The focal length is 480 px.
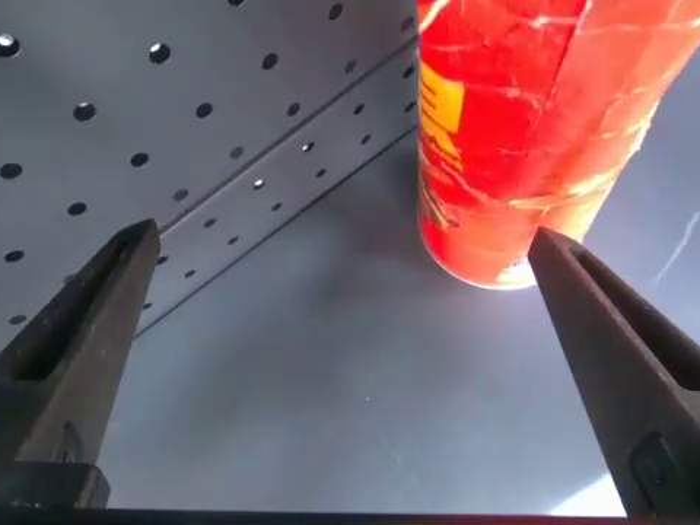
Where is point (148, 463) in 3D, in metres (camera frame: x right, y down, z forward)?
(-0.088, 0.087, 0.202)

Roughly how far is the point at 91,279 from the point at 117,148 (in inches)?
2.09

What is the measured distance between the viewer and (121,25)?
0.11m

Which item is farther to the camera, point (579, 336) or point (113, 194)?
point (113, 194)

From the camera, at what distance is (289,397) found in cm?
20.3

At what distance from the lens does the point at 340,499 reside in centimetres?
18.9

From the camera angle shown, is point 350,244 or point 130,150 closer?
point 130,150

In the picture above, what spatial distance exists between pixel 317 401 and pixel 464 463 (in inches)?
2.43

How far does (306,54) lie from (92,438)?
0.398ft

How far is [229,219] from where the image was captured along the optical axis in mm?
192

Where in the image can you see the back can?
(525,131)

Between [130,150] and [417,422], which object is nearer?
[130,150]

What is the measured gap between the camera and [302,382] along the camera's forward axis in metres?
0.20

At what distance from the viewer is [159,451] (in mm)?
203

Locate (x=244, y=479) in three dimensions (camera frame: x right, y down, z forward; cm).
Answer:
(-4.4, 9.0, 19.6)

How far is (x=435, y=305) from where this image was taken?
208 mm

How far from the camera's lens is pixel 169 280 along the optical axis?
0.20 meters

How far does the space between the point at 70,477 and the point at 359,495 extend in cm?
14.9
